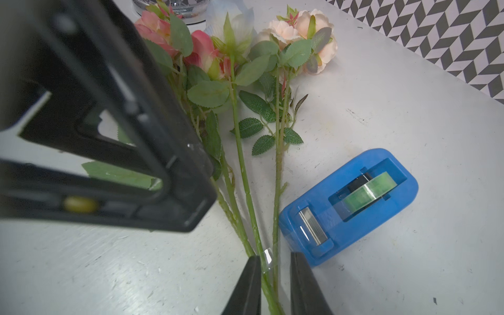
What's the physical length of the small blue plastic tape dispenser, in cm?
12.0
